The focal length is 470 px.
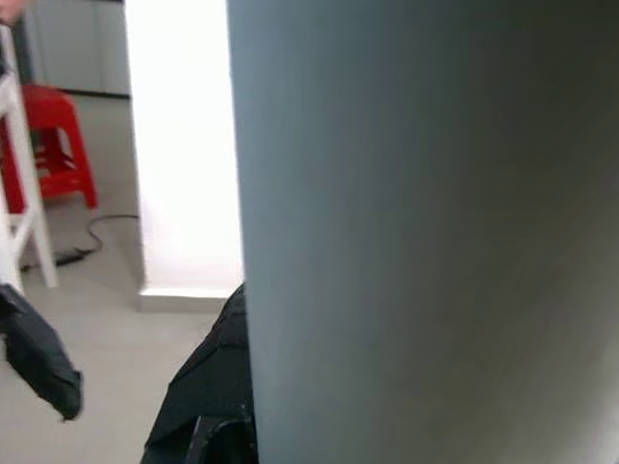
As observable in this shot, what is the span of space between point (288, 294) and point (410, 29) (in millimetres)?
33

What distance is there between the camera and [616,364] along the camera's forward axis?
5.4 centimetres

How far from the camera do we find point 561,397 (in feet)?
0.180

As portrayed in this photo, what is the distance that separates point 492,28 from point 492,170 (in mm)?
13

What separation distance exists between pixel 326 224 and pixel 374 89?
0.051 ft

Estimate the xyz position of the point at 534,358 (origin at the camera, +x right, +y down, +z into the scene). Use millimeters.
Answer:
(26, 15, 53)

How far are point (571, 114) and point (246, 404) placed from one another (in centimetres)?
5.5

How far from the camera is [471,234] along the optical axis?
4.8cm

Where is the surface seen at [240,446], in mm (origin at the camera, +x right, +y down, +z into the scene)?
(-10, 30, 66)

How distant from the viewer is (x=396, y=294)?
5.2 centimetres

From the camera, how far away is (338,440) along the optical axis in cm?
6.2

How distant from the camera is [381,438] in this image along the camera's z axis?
0.199 ft

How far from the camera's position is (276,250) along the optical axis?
58 mm

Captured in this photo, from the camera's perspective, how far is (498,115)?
1.72 inches

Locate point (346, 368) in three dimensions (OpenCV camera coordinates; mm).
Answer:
(5, 17, 58)

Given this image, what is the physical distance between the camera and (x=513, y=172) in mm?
45

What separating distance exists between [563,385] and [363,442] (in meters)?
0.026
